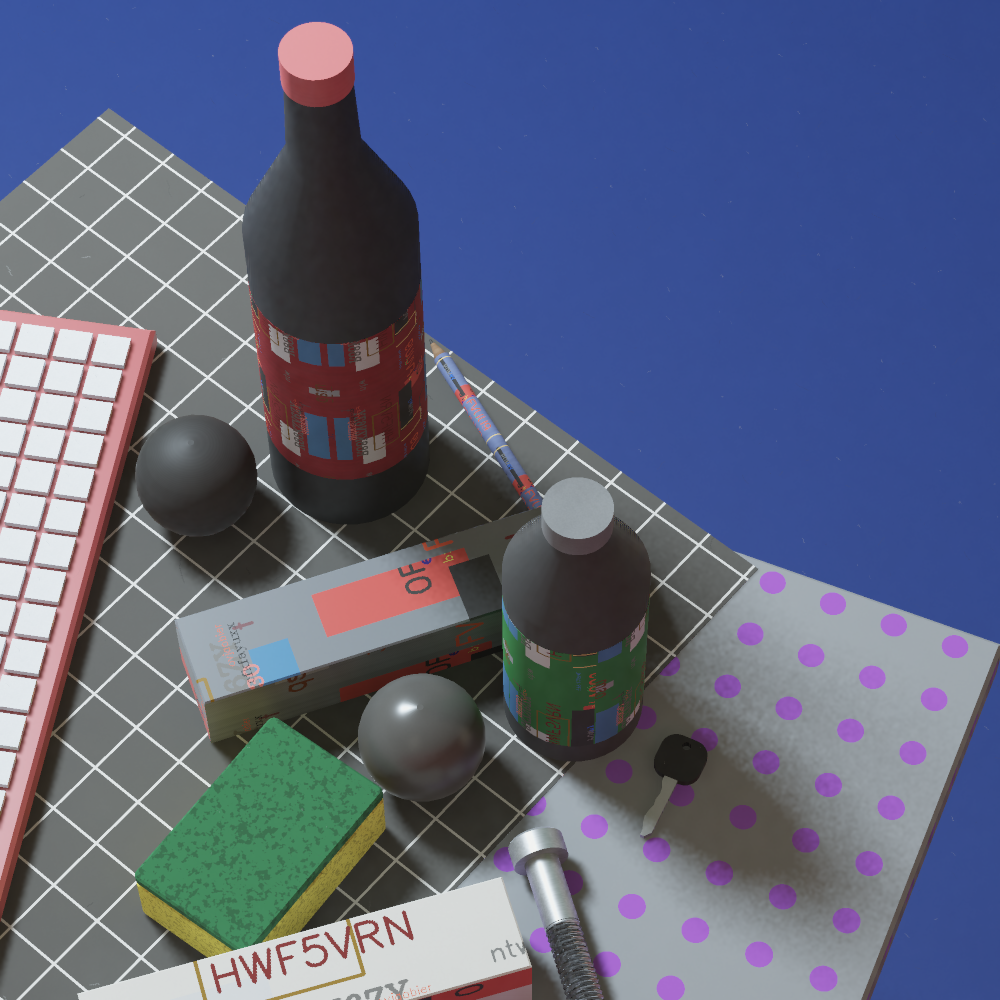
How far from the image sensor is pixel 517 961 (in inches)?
54.23

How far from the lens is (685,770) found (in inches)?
57.87

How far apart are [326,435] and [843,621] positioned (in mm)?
255

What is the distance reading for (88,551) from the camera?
59.85 inches

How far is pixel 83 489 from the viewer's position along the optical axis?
1535 millimetres

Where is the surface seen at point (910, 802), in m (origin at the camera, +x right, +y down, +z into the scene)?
(0.184, 0.135, 1.465)

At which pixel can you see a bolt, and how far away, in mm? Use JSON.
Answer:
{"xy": [556, 908], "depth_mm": 1417}

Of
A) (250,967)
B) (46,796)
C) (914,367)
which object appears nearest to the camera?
(250,967)

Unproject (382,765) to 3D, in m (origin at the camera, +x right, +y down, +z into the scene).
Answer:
(-0.051, 0.116, 1.431)

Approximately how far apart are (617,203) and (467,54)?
0.609 feet

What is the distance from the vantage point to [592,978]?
1.401 metres

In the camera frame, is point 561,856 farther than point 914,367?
No

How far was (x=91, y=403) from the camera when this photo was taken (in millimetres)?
1560

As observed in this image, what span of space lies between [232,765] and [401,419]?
0.177 metres

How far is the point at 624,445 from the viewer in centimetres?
236.8

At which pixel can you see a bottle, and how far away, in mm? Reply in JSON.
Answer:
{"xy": [336, 299], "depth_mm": 1388}

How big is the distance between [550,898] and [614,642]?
11.9 centimetres

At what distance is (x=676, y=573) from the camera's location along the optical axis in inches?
60.15

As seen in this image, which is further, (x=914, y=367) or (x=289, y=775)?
(x=914, y=367)
